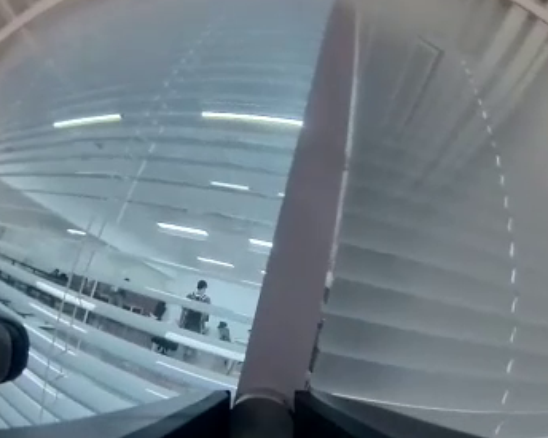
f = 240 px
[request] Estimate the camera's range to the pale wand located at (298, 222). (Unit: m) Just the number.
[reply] 0.138
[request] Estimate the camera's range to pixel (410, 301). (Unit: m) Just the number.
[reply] 0.141
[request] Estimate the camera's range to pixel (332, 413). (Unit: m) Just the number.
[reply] 0.070
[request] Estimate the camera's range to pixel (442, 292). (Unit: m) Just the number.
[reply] 0.144
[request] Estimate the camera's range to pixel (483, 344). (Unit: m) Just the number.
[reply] 0.127
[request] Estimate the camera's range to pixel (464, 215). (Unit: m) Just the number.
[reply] 0.172
